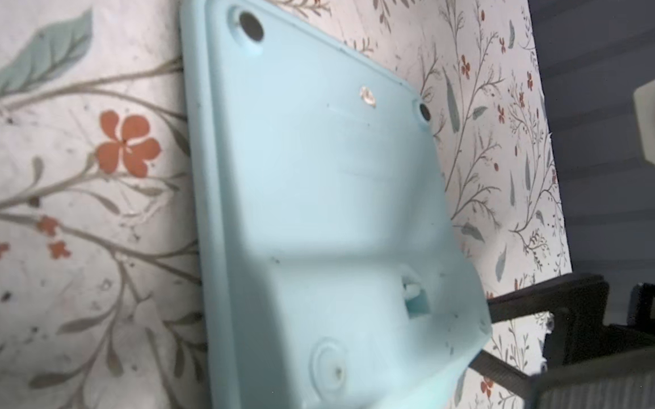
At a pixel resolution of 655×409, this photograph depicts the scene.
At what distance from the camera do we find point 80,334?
0.246ft

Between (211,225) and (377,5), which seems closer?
(211,225)

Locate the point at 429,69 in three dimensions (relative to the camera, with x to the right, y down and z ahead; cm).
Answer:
(5.3, -6.5, 21.6)

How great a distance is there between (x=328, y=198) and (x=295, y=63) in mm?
39

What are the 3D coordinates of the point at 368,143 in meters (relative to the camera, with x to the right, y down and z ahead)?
(0.013, -0.018, 0.128)

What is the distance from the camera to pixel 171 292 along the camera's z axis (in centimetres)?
9.1

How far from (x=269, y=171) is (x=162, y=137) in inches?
1.13

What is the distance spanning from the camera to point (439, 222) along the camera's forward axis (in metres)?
0.147

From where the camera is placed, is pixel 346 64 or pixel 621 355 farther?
pixel 346 64

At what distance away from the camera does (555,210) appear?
0.390m

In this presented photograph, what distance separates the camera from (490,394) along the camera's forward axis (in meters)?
0.230

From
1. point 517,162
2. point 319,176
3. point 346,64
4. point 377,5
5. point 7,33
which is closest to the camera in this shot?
point 7,33

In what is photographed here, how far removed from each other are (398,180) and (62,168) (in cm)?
9.7

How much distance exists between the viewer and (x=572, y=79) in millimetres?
456

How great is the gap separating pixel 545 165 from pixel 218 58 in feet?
1.180

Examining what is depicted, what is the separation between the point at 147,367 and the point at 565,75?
1.666 feet

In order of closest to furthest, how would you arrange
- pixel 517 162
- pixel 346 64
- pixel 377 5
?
pixel 346 64 → pixel 377 5 → pixel 517 162

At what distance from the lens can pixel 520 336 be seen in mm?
283

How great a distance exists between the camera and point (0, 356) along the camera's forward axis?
65 millimetres

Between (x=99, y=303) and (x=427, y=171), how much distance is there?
0.117 m

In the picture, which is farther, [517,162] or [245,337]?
[517,162]

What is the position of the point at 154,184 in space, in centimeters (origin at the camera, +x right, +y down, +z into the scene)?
(-4.3, -0.4, 9.3)

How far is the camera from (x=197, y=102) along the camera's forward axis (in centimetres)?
9.6
